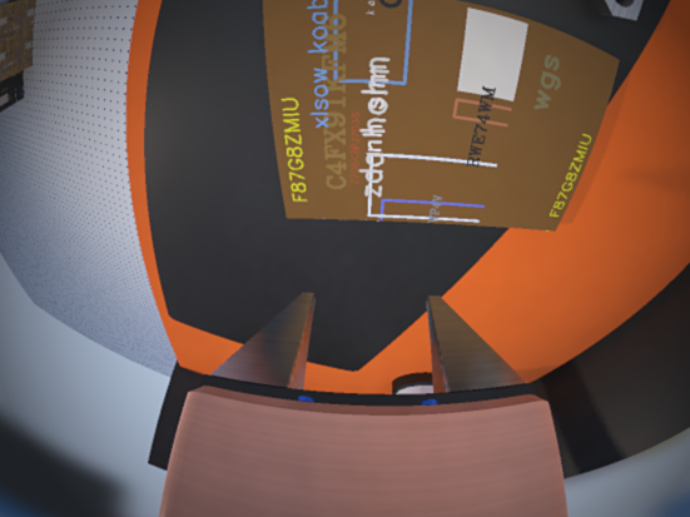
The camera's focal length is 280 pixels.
Query: Does the gap between the lens and the spot at pixel <316, 311> exceed 45cm? (yes/no)
Result: No
Query: Does the gap between the lens and the book at <428, 109> exceed 30cm? (yes/no)
Result: No
Query: Does the gap between the lens and the spot at pixel <184, 302> exceed 20cm? (yes/no)
Result: Yes
Query: Does the gap between the lens and the spot at pixel <597, 387> exceed 20cm? (yes/no)
Result: Yes
Query: Does the gap between the lens and the spot at pixel <576, 137> exceed 31cm? (yes/no)
Result: No
Query: Which has the larger depth value, the spot at pixel <442, 64> or the spot at pixel <332, 162>?
Result: The spot at pixel <332, 162>
Query: Range to the spot at pixel <162, 79>? A rough figure will do.
Result: 13cm
